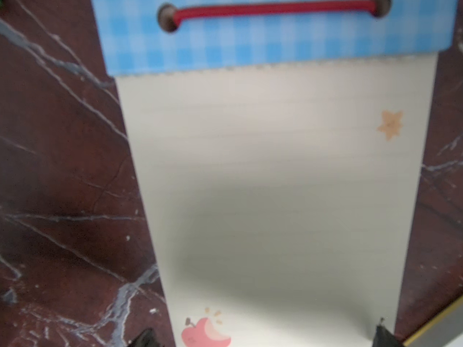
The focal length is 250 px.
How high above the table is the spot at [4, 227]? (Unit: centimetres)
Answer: It's 0.0 cm up.
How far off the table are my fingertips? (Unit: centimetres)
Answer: I'd estimate 2.0 cm.
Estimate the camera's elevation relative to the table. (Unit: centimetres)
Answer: The camera is at 9.3 cm.
